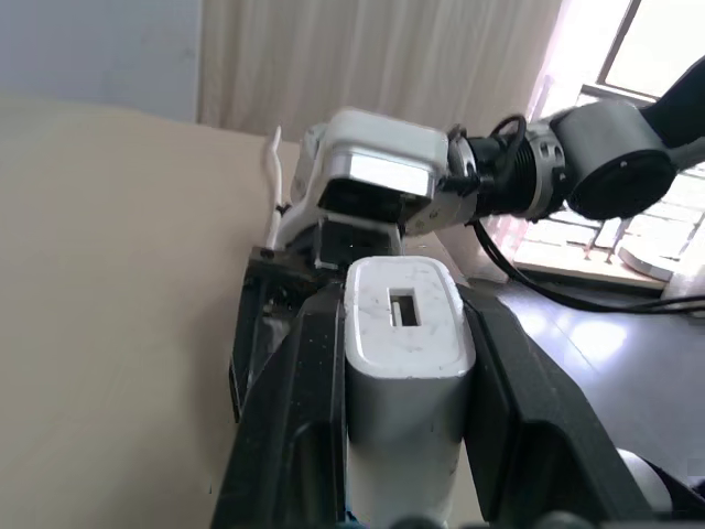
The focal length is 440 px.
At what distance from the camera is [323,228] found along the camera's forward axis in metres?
0.20

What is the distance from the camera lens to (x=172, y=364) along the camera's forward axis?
21.8cm

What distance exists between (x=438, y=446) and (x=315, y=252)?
0.422 ft

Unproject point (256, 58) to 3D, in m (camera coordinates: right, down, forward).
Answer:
(-0.258, -0.552, 1.146)

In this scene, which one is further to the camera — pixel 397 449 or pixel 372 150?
pixel 372 150

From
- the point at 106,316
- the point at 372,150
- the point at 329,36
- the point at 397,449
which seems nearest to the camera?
the point at 397,449

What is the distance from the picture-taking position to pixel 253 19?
3.595ft

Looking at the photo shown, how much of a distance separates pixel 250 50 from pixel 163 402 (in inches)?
44.83

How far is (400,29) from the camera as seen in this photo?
1143mm

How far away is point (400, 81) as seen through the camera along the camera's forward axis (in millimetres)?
1221

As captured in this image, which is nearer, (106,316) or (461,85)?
(106,316)

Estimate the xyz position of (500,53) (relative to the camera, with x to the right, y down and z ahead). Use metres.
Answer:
(0.418, -0.606, 1.224)

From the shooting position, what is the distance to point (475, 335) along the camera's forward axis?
77 millimetres

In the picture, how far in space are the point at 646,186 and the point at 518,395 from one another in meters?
0.28

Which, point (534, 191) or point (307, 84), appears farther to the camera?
point (307, 84)

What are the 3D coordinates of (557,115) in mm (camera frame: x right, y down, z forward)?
(144, -107, 305)

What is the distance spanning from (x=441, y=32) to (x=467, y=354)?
1276mm

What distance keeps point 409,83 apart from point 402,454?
1.27 m

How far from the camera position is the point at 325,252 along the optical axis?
0.20 metres

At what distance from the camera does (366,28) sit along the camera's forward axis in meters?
1.14

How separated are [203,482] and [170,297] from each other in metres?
0.13

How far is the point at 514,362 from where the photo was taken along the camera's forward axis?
0.07 metres

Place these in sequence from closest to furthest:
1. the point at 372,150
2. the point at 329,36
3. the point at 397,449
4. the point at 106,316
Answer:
1. the point at 397,449
2. the point at 372,150
3. the point at 106,316
4. the point at 329,36
